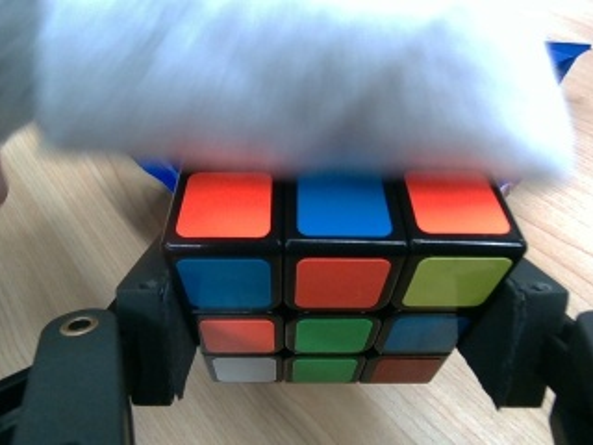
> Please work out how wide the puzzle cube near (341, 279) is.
Around 5.7 cm.
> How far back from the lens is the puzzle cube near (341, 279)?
Around 7.0 cm.
